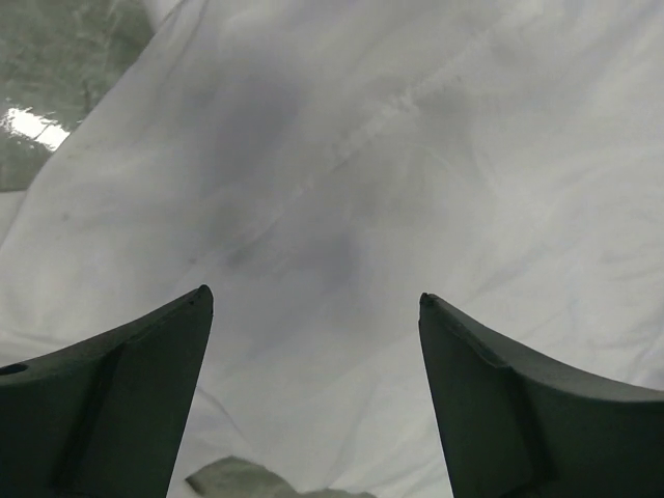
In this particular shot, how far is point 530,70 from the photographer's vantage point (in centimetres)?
20.7

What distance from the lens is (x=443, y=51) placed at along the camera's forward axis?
0.19 metres

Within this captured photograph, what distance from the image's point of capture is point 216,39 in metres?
0.16

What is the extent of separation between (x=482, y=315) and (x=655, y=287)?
159mm

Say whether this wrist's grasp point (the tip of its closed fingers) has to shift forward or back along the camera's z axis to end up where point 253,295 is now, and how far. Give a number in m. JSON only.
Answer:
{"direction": "forward", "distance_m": 0.071}

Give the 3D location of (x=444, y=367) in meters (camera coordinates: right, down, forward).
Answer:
(0.033, 0.033, 0.116)

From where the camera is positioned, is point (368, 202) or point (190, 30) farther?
point (368, 202)

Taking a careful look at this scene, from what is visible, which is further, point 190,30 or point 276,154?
point 276,154

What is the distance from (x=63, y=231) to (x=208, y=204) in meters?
0.06

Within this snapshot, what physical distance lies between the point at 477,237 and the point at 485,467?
178mm

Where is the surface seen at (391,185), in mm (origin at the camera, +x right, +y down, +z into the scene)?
(32, -35, 214)

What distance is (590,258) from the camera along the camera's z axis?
280mm

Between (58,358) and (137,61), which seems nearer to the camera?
(58,358)

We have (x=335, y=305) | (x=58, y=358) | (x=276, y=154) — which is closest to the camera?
(x=58, y=358)

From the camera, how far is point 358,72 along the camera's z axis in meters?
0.18

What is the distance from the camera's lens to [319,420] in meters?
0.28

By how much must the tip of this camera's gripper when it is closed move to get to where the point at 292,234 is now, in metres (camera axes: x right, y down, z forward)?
(-0.014, -0.026, 0.062)

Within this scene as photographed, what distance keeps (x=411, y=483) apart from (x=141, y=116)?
0.35 metres

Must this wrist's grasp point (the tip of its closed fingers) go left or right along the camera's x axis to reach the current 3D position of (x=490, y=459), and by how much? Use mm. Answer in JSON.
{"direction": "right", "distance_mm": 39}

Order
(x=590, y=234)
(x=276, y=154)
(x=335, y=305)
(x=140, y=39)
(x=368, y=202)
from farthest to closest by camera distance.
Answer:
(x=590, y=234) → (x=335, y=305) → (x=368, y=202) → (x=276, y=154) → (x=140, y=39)

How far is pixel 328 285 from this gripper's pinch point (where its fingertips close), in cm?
8.2

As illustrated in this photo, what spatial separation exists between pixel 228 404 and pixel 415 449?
16.6 centimetres

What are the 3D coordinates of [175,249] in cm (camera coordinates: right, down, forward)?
(-7.5, -0.1, 19.7)

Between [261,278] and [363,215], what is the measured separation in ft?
0.21

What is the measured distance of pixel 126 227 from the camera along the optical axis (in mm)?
186

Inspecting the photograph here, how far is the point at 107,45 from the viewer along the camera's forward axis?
6.05 inches

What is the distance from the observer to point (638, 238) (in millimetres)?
285
